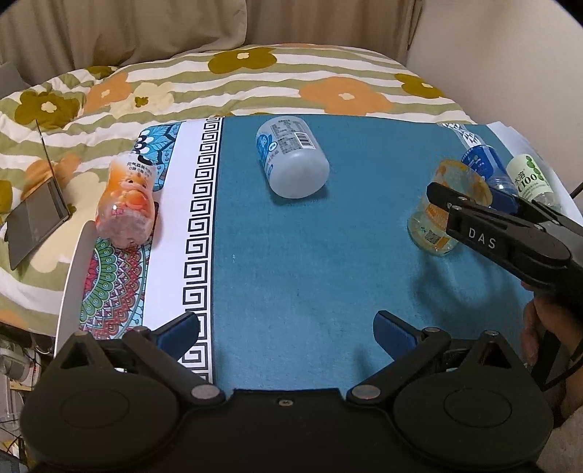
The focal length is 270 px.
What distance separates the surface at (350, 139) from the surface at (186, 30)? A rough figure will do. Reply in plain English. The estimated distance from the surface at (186, 30) to the surface at (350, 139) is 119 cm.
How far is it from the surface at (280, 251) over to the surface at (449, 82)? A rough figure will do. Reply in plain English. Taking depth into account, the surface at (280, 251) and the surface at (449, 82) are 127 cm apart.
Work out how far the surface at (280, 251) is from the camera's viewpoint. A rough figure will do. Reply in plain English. In camera coordinates, the surface at (280, 251) has a depth of 25 cm.
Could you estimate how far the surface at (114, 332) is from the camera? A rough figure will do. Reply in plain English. The surface at (114, 332) has a depth from the camera of 20 cm.
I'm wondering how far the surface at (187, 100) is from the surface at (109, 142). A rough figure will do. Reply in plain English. Taking depth into account, the surface at (109, 142) and the surface at (187, 100) are 28 cm apart.
